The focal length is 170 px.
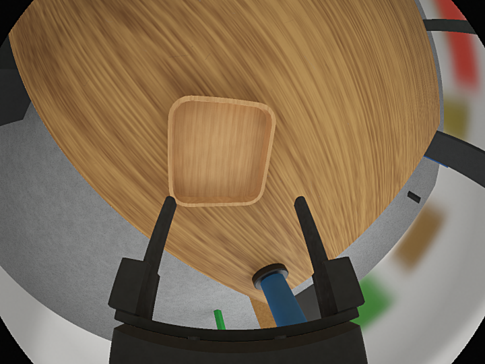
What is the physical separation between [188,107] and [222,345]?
0.217 metres

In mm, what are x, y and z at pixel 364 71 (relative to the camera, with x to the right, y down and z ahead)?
(234, -212, 225)

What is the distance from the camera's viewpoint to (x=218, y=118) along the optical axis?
8.03 inches

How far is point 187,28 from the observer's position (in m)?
0.144

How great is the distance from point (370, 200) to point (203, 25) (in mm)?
525

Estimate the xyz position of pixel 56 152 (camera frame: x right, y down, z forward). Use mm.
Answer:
(-1138, -184, 601)

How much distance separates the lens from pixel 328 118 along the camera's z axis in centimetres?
24.7

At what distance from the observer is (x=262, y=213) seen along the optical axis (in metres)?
0.288

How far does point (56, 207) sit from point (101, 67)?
1.348 metres

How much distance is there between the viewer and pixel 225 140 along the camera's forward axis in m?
0.218

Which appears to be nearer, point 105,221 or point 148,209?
point 148,209

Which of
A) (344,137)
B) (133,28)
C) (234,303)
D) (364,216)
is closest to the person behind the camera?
(133,28)

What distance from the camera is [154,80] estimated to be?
16.4cm

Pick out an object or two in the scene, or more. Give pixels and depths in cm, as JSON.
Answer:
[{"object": "tray", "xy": [218, 150], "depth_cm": 22.1}]

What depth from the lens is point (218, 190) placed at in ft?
0.804

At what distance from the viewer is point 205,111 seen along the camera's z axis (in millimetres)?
196

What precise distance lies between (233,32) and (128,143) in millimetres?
196

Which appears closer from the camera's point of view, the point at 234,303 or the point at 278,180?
the point at 278,180
